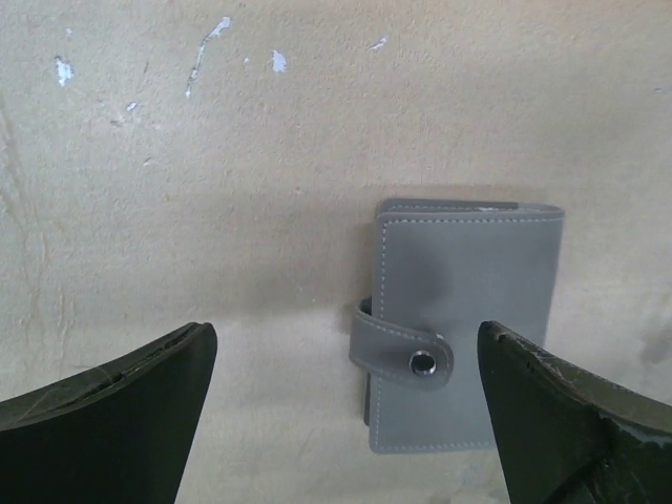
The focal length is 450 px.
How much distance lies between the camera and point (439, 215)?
165 mm

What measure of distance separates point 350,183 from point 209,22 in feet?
0.239

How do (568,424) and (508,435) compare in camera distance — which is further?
(508,435)

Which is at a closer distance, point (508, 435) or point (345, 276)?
point (508, 435)

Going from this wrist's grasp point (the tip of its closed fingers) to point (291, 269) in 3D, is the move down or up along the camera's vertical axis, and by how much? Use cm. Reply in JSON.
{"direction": "up", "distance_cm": 2.0}

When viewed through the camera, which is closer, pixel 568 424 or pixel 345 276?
pixel 568 424

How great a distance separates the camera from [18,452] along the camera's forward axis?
0.067m

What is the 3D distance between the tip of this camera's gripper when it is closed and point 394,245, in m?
0.038

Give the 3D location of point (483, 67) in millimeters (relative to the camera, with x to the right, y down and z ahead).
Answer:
(56, -70, 167)

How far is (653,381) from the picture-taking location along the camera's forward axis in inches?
8.39

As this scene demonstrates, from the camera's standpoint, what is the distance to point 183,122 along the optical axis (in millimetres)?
164

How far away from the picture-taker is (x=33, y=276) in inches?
6.84

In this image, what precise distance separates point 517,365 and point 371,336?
0.230ft

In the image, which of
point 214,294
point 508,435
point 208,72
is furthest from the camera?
point 214,294

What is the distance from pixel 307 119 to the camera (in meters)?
0.167

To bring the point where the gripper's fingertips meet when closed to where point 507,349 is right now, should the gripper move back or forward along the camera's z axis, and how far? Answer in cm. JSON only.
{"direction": "back", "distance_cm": 3.2}

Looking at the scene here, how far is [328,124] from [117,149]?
7.5 centimetres

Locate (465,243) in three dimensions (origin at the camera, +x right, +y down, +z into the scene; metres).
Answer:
(0.049, -0.003, 0.168)

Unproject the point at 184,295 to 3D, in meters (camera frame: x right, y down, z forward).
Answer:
(-0.059, 0.017, 0.181)

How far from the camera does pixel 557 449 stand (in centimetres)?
8.5

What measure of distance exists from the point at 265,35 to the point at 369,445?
0.177 m

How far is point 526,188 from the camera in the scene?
181 mm

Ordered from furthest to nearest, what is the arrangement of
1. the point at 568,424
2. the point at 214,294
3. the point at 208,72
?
the point at 214,294, the point at 208,72, the point at 568,424

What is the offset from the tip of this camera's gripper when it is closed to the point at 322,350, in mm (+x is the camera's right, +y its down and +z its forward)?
(-8, 15, 44)

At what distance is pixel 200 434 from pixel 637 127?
0.226 m

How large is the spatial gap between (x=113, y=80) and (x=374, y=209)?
102 mm

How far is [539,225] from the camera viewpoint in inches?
6.62
